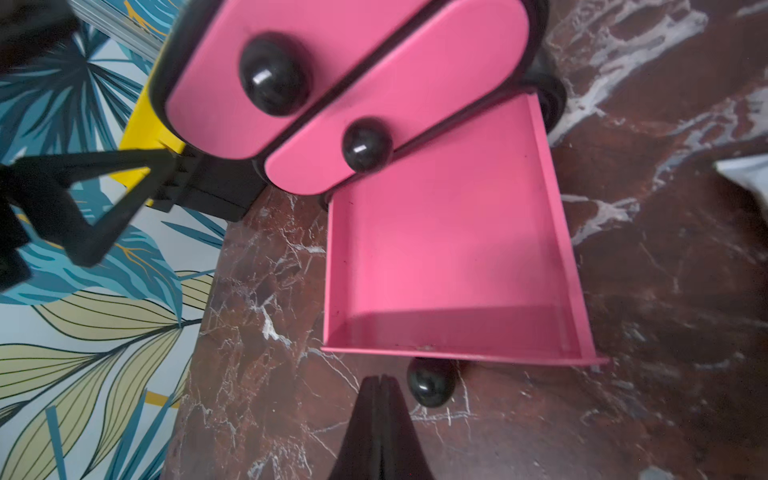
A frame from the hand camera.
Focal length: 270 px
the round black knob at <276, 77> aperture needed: 2.7 cm.
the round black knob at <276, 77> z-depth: 10.7 cm.
